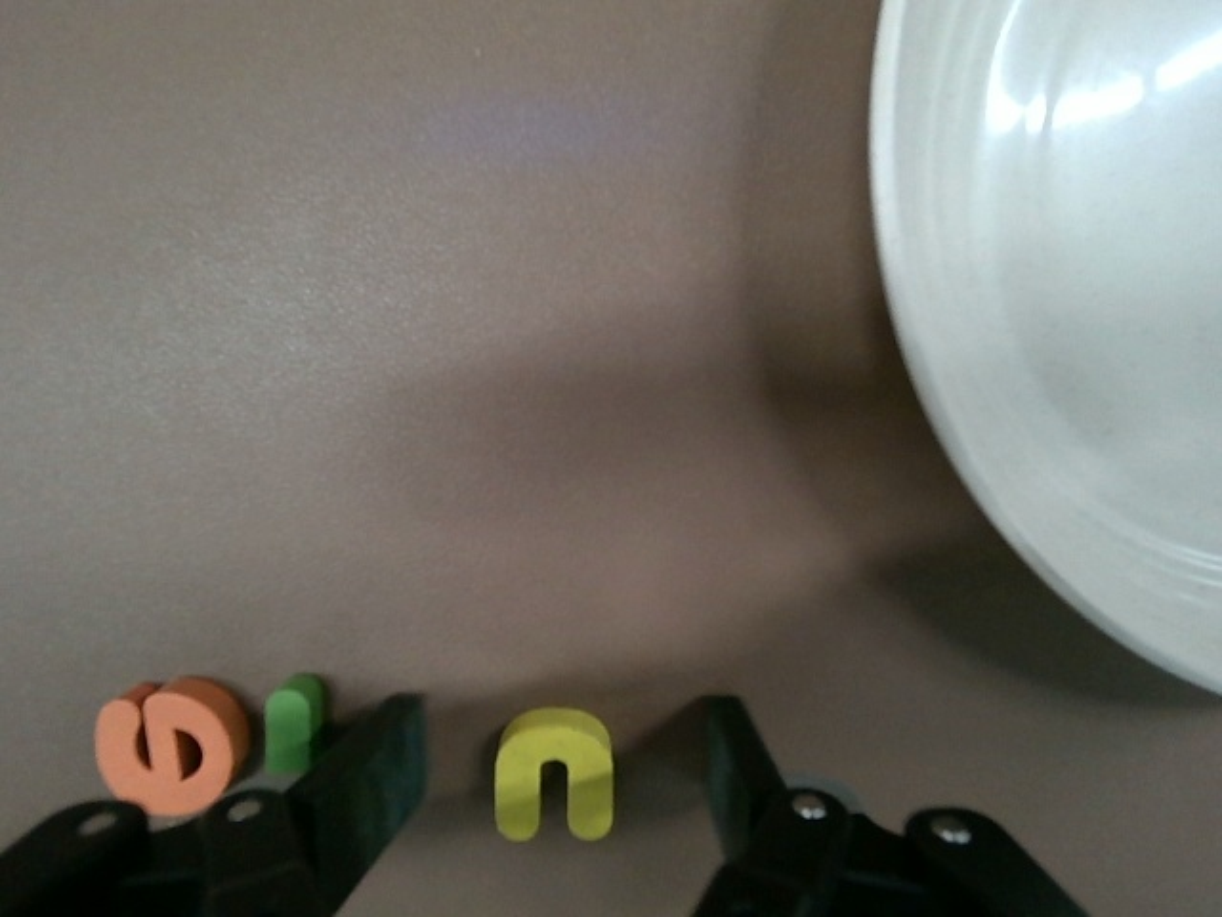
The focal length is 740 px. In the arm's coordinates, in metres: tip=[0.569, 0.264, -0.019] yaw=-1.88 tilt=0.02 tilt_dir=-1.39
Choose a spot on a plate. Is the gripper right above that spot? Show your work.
Plate: pixel (1045, 132)
Where the gripper would land: (567, 730)
Offset right in the image: about 0.088 m
Offset up in the image: about 0.121 m
Image right, in the arm's axes = (cos(yaw), sin(yaw)) = (cos(-1.88), sin(-1.88)) = (-0.304, -0.953)
Image up, in the arm's axes = (-sin(yaw), cos(yaw)) = (0.953, -0.304)
Move = offset right * image right + offset up * image up = 0.088 * (-0.304, -0.953) + 0.121 * (0.953, -0.304) = (0.089, -0.121) m
New position = tip + move = (0.569, 0.264) + (0.089, -0.121) = (0.658, 0.143) m
Length of the move = sqrt(0.089^2 + (-0.121)^2) = 0.150 m
Lined up (within 0.02 m)? 0.150 >= 0.02, so no
